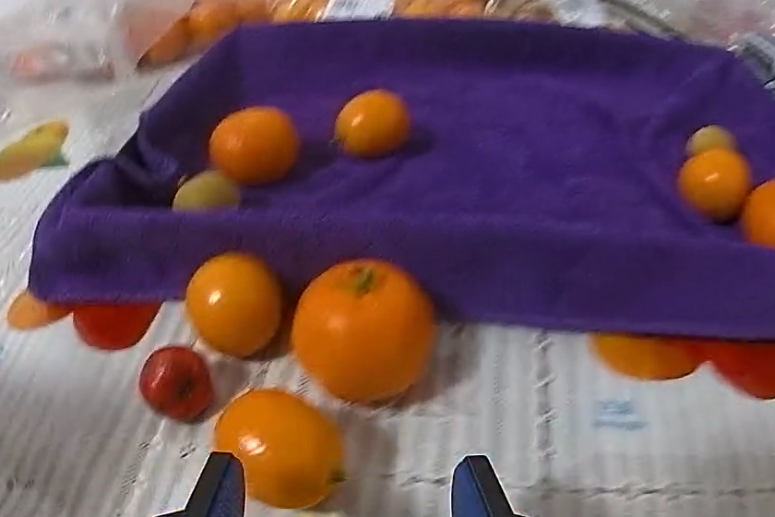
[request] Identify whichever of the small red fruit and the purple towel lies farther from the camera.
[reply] the purple towel
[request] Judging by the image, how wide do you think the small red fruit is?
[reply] 1.0 inches
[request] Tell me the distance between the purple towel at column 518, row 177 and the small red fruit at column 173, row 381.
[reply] 6.7 inches
